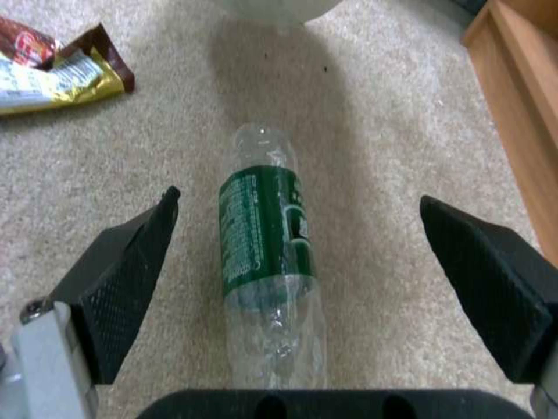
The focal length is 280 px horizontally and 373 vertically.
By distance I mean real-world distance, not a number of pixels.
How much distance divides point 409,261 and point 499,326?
186 millimetres

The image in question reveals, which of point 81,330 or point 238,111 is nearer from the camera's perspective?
point 81,330

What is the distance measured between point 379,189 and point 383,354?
0.12 metres

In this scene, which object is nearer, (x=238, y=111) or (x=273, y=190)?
(x=273, y=190)

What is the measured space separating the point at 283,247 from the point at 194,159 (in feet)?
0.35

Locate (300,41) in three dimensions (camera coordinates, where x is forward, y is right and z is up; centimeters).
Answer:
(33.6, 2.5, 14.8)

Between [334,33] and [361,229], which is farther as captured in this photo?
[334,33]

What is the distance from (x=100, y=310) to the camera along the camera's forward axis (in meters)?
0.07

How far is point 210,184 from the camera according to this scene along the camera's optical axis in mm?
224

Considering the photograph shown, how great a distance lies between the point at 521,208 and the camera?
35.9 cm

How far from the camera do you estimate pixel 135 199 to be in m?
0.20

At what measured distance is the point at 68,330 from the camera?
0.07 m

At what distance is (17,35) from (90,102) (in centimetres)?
6.0

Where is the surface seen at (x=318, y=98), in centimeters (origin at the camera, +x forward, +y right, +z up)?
(30.7, 4.2, 8.9)

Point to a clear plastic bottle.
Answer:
[268,256]

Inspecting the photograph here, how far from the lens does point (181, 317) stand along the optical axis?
181 mm

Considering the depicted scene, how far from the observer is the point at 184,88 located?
9.93 inches

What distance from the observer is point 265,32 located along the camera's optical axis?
32.1 cm
